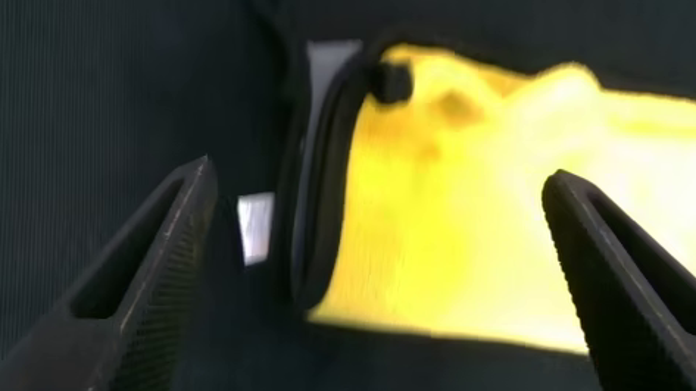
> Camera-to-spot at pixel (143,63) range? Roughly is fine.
Roughly 182mm.
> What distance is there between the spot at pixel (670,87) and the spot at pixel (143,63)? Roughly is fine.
Roughly 302mm.
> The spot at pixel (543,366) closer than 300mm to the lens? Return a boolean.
True
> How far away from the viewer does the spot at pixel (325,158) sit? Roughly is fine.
Roughly 188mm.
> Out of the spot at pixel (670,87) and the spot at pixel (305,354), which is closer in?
The spot at pixel (305,354).
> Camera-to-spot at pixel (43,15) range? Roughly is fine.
Roughly 170mm.
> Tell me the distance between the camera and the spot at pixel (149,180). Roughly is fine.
Roughly 178mm.
